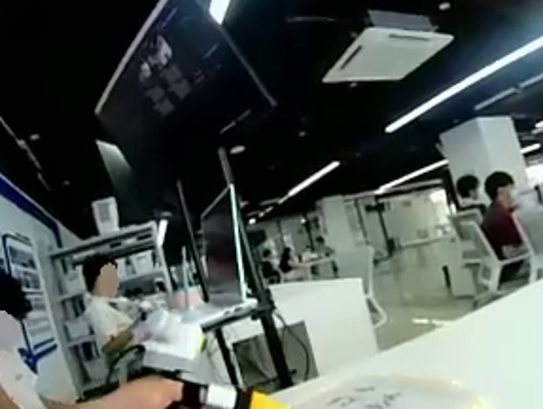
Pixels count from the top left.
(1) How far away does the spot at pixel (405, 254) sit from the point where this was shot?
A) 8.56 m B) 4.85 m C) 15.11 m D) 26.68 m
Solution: B
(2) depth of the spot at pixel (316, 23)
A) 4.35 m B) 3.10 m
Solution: B
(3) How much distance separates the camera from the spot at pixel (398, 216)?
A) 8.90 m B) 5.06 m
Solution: B
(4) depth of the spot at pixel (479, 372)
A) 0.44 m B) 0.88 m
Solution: A
